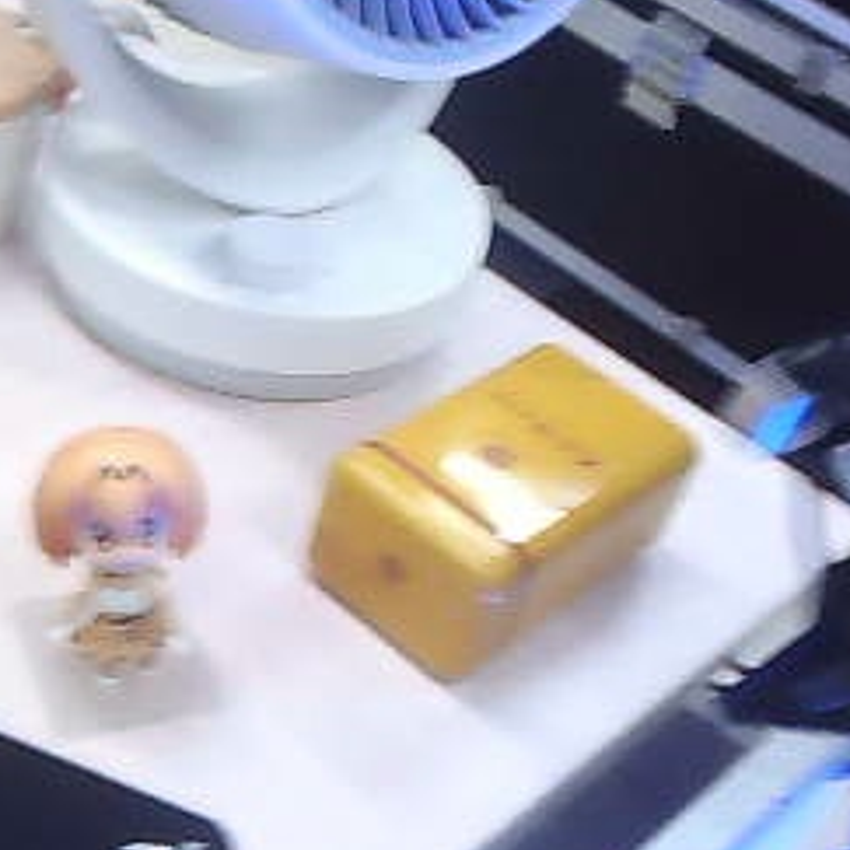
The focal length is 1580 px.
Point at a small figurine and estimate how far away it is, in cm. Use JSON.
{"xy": [120, 487], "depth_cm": 49.1}
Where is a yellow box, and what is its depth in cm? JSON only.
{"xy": [477, 515], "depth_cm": 56.2}
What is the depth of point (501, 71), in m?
1.996
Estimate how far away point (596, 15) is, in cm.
186.1
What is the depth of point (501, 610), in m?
0.561
